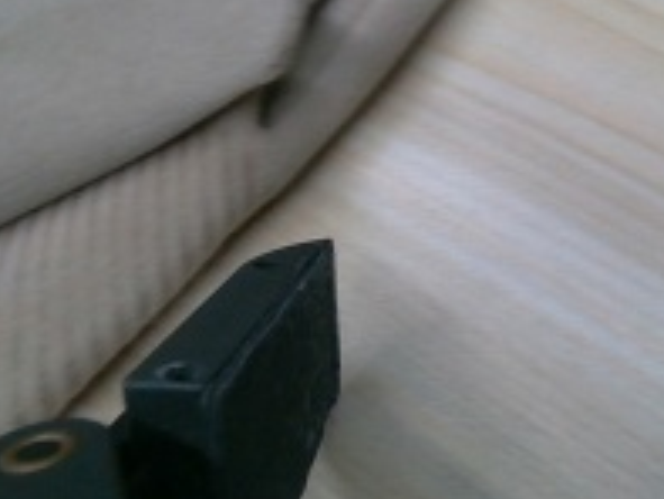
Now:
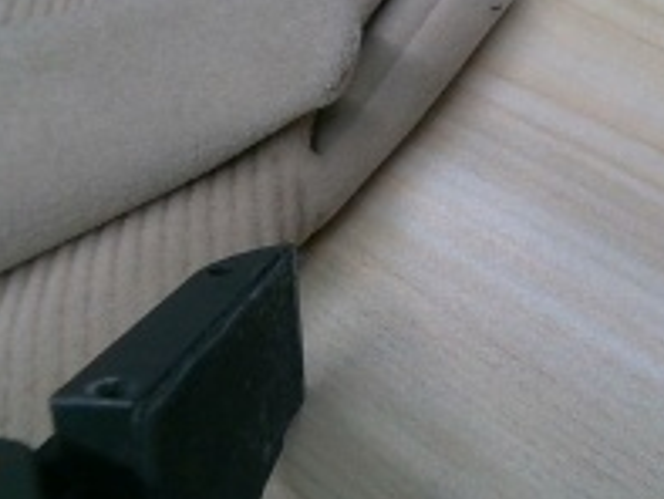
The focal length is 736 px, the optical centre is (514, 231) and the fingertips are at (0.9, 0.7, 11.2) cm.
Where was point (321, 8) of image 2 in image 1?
out of view
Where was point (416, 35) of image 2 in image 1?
[364, 15]
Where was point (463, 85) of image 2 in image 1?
[411, 64]
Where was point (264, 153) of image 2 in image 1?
[213, 127]
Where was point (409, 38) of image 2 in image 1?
[357, 18]
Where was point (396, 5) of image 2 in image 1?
out of view
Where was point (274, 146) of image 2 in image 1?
[223, 121]
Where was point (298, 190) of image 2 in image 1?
[247, 163]
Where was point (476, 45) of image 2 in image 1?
[424, 25]
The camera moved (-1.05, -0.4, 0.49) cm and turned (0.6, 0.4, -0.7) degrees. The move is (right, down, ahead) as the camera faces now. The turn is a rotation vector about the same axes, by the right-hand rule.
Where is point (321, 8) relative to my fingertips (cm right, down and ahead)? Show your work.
Match in image 1: out of view, so can't triangulate
Depth by eye ≈ 11.9 cm
Right of the camera = (x - centre x) × depth / focal length = (321 - 514) × 11.9 / 736 = -3.1 cm
Down from the camera = (y - centre y) × depth / focal length = (8 - 231) × 11.9 / 736 = -3.6 cm
From the fingertips = (right, down, depth) - fingertips = (-3.1, -3.6, 11.9) - (0.9, 0.7, 11.2) = (-4.0, -4.3, 0.7) cm
Would the fingertips close on that exact spot? no
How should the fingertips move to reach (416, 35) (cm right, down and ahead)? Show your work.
Match in image 1: (364, 15)
Lens distortion: small
Without the rotation = (364, 15) rotated by (-0.6, -0.4, 0.7) degrees = (362, 21)
Shift in x = 362 - 416 = -54 px
Pixels from centre = 362 - 514 = -152 px
Depth = (focal length × move right - pixels from centre × move ahead) / shift = (736 × (-1.05) - (-152) × 0.49) / (-54) = (-772.8 - (-74.48)) / (-54) = -698.32 / (-54) = 12.9 cm
Right of the camera = (x - centre x) × depth / focal length = (416 - 514) × 12.9 / 736 = -1.7 cm
Down from the camera = (y - centre y) × depth / focal length = (35 - 231) × 12.9 / 736 = -3.4 cm
From the fingertips = (right, down, depth) - fingertips = (-1.7, -3.4, 12.9) - (0.9, 0.7, 11.2) = (-2.6, -4.1, 1.7) cm
Would the fingertips close on that exact spot? no
